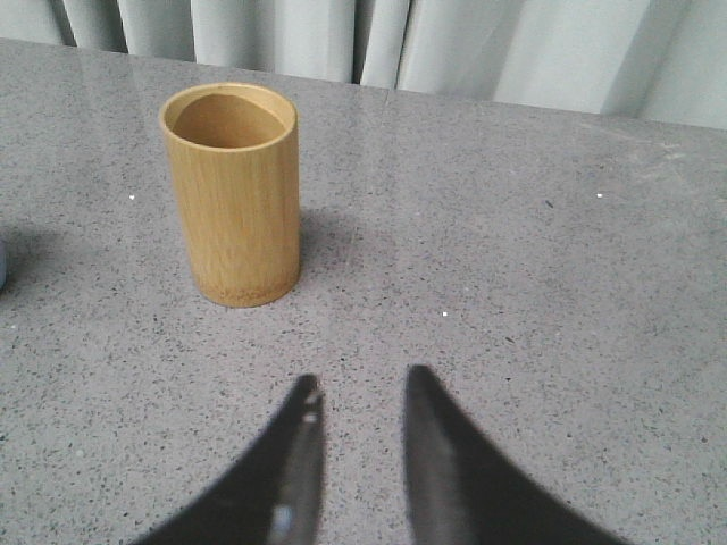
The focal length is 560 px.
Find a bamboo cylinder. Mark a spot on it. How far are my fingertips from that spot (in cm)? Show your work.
Where the fingertips would meet: pixel (374, 412), depth ~ 11.7 cm
Bamboo cylinder: pixel (231, 133), depth ~ 37.5 cm
Forward = object depth - fingertip depth = 37.5 - 11.7 = 25.8 cm
Right of the fingertips ~ -8.9 cm
Down from the fingertips ~ -11.6 cm
Distance = sqrt(forward**2 + right**2 + down**2) = sqrt(25.8**2 + (-8.9)**2 + (-11.6)**2) = 29.7 cm
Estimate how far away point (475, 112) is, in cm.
62.2
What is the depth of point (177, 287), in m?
0.398
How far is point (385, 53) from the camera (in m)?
0.629
